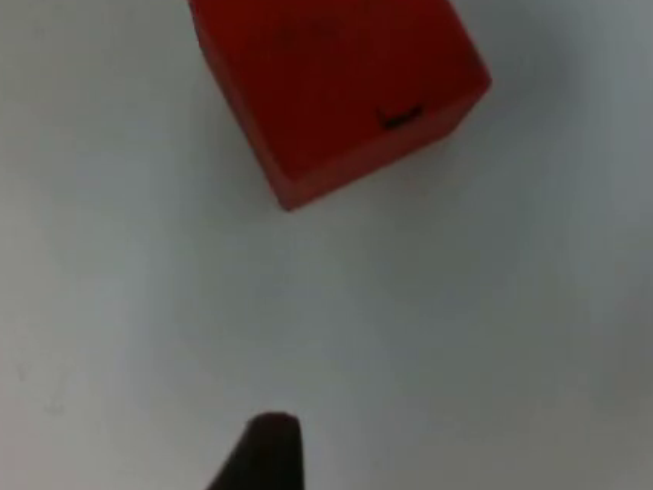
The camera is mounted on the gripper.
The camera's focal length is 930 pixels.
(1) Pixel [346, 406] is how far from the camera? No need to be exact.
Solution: 22 cm
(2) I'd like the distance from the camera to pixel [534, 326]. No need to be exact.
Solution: 23 cm
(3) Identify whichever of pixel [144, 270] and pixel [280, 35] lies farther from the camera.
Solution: pixel [144, 270]
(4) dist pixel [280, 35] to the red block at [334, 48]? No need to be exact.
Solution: 1 cm
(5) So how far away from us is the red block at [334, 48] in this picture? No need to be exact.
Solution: 19 cm
